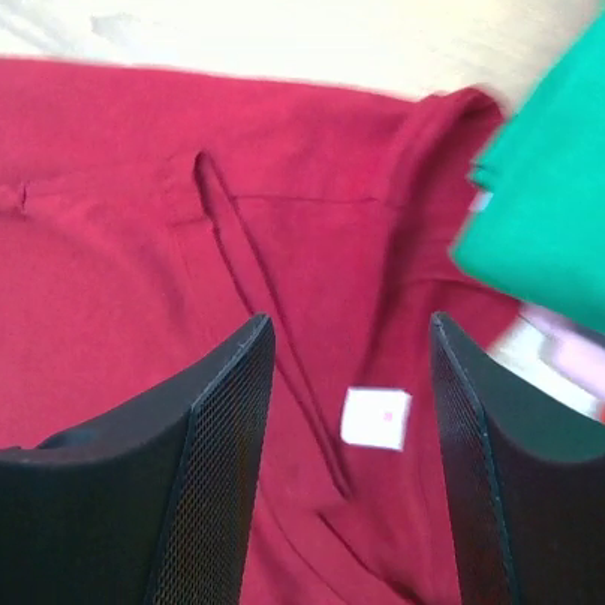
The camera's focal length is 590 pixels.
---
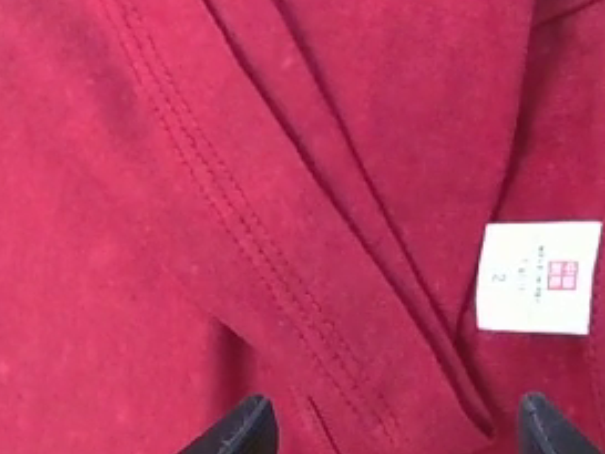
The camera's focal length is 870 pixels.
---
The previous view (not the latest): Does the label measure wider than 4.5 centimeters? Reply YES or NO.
NO.

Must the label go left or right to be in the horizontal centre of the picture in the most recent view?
Left.

